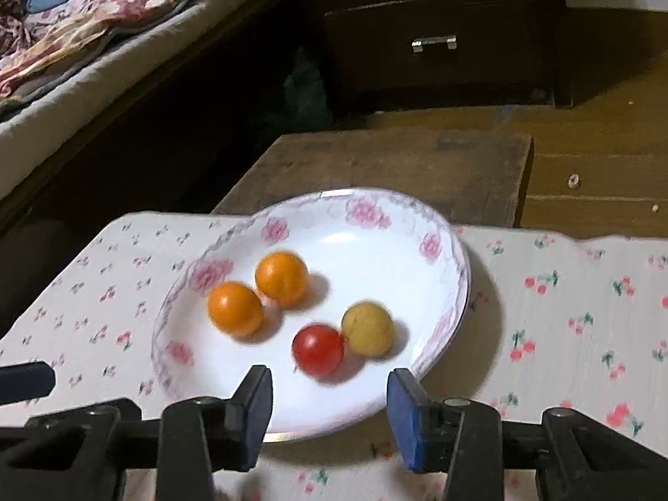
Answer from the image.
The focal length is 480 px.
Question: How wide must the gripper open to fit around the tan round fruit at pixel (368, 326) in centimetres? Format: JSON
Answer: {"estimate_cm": 2.5}

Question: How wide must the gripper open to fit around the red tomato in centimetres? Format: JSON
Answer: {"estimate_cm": 2.7}

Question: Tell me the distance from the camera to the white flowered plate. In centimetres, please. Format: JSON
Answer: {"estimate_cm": 31.2}

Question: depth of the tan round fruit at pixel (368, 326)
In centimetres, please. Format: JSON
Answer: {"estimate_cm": 24.2}

